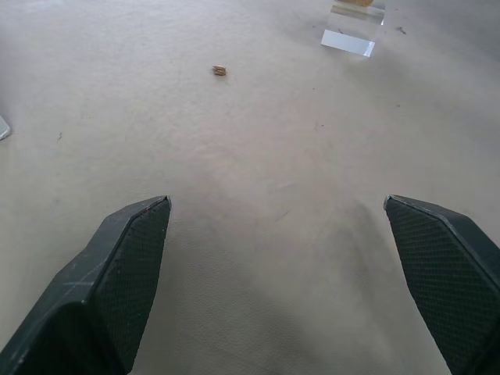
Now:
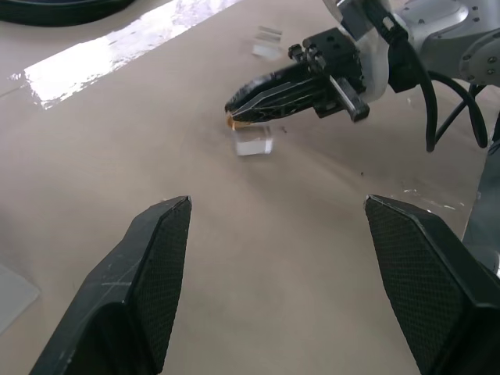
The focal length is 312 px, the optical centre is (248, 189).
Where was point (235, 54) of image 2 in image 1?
out of view
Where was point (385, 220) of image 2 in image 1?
on the gripper
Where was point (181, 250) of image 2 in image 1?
on the gripper
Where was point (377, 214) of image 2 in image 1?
on the gripper
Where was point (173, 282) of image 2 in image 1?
on the gripper
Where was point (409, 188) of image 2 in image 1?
out of view
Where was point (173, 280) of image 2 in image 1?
on the gripper
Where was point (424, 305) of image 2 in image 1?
on the gripper
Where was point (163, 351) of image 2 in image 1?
on the gripper
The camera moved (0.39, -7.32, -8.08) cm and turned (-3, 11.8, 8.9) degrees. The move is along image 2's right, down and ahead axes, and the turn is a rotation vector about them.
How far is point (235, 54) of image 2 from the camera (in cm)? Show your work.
In image 1: out of view, so can't triangulate
Estimated depth ≈ 33.0 cm
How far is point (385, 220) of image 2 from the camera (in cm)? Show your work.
In image 1: it moves with the camera, so can't triangulate
Estimated depth ≈ 9.1 cm
